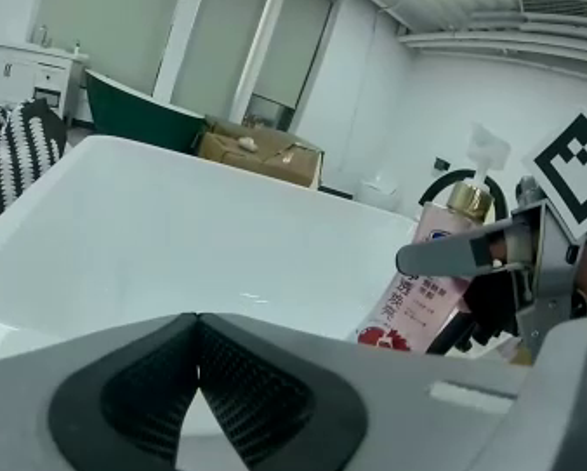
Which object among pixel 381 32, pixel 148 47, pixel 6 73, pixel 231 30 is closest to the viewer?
pixel 6 73

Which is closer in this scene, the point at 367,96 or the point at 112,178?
the point at 112,178

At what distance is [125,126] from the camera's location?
5.987ft

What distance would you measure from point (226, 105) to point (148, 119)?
4.104 feet

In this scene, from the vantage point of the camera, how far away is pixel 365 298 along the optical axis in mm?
1341

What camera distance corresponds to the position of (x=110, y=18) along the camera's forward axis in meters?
1.71

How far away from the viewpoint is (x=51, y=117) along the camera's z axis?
0.59 m

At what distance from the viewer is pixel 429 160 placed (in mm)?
3503

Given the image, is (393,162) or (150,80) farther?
(393,162)

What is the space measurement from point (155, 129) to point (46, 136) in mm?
1626

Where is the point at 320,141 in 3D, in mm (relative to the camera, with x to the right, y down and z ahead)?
(417, -1277, 3623)

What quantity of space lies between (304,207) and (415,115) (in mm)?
3529

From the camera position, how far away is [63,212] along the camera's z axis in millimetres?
326

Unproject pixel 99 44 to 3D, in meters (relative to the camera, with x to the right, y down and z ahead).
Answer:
(-1.933, -2.047, 1.795)

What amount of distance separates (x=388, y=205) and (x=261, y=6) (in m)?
2.96

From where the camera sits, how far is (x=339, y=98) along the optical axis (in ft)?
11.16

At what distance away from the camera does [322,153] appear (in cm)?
205.3

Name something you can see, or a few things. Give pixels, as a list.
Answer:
- bottle [422,282]
